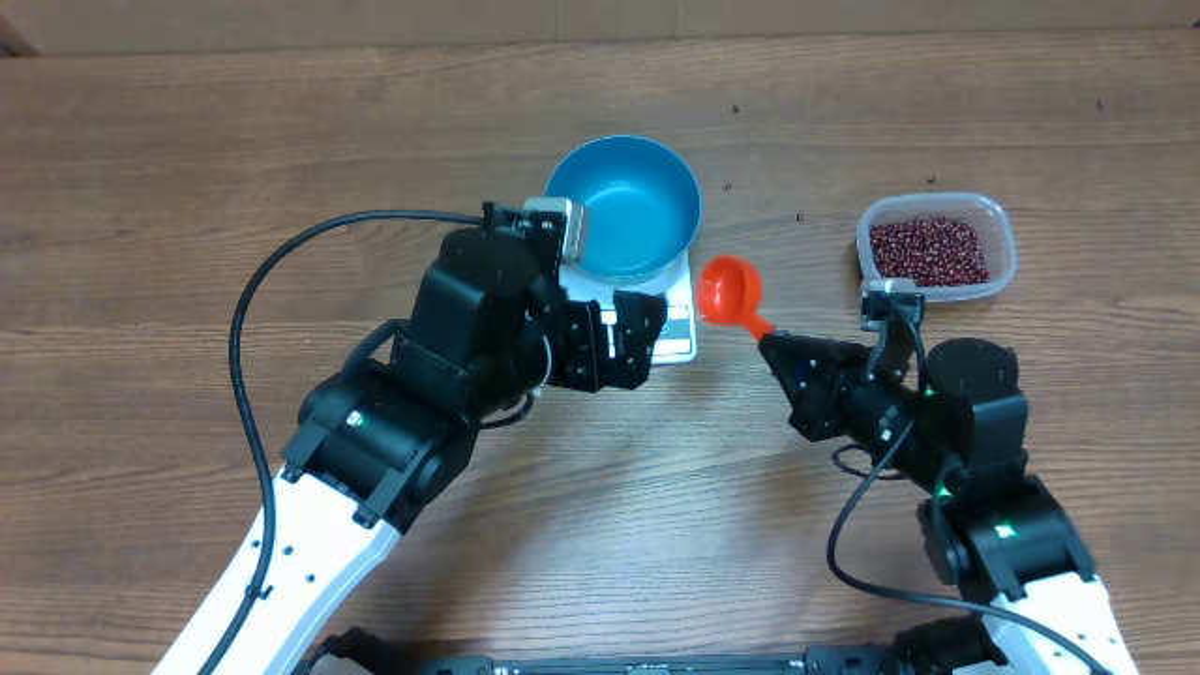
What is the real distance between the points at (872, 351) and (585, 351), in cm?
25.7
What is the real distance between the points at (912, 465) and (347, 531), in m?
0.40
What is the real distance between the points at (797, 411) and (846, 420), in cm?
3.7
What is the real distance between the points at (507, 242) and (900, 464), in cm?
33.8
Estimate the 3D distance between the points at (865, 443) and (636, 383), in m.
0.20
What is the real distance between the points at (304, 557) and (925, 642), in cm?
51.1
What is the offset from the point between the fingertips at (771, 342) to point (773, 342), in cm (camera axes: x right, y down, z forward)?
0.0, 0.0, -0.8
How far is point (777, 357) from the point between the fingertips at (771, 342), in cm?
1.8
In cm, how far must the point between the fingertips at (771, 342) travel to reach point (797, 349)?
3.8
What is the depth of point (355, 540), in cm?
42.7
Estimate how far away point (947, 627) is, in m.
0.71
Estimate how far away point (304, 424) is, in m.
0.45
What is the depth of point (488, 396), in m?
0.52
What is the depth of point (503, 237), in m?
0.50
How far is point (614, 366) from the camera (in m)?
0.59
